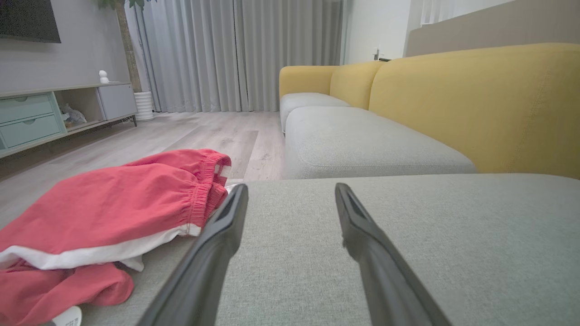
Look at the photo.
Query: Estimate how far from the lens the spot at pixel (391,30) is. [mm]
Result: 1847 millimetres.
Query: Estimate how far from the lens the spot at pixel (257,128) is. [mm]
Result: 2518 millimetres.
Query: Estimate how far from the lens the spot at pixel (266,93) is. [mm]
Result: 3559 millimetres.
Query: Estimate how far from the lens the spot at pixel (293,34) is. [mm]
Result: 3264 millimetres.
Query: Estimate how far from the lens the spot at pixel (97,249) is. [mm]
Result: 198 millimetres.
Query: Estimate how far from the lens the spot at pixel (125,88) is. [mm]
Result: 2363 millimetres.
